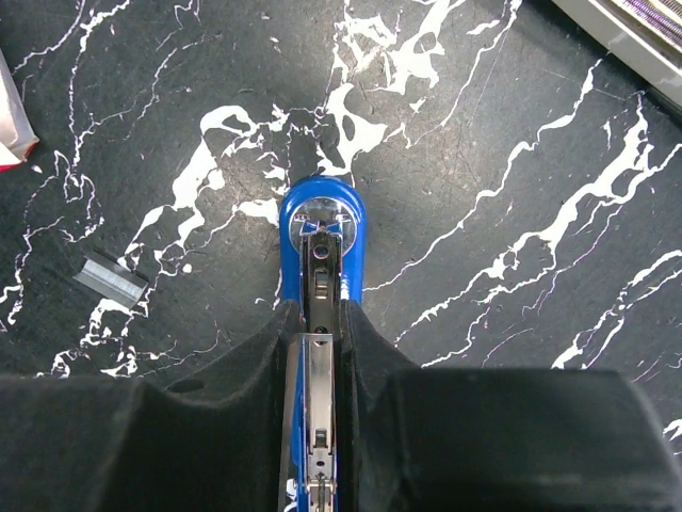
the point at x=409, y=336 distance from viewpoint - 20.6 cm.
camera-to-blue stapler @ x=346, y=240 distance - 18.1 cm.
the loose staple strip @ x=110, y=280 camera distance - 19.0 cm.
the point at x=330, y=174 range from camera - 17.7 cm.
